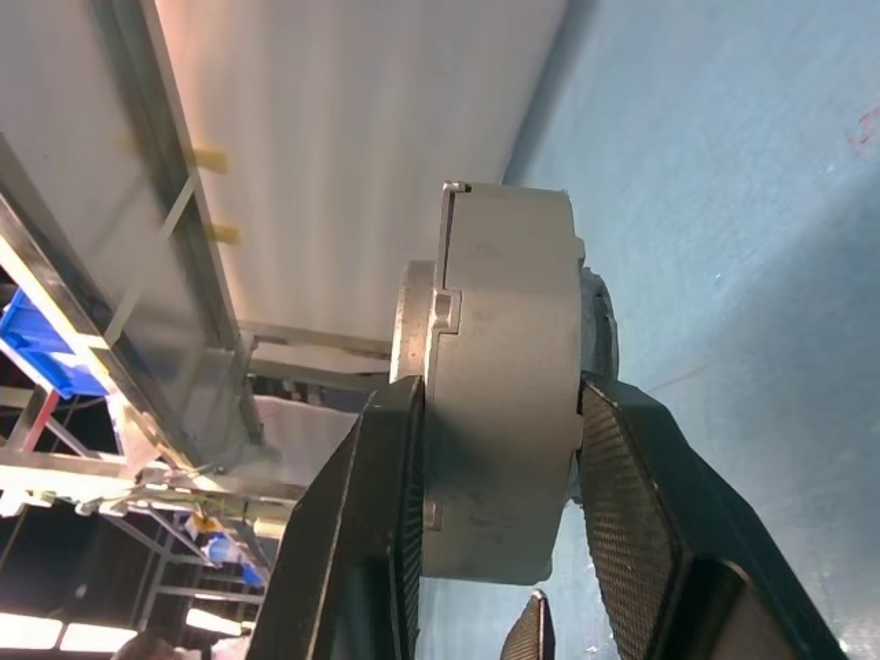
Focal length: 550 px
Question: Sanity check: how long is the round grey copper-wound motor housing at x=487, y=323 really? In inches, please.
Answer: I make the round grey copper-wound motor housing at x=487, y=323 about 3.0 in.

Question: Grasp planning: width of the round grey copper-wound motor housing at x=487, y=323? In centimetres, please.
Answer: I'd say 2.5 cm.

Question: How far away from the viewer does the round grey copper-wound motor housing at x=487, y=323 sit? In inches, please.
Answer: Somewhere near 3.6 in.

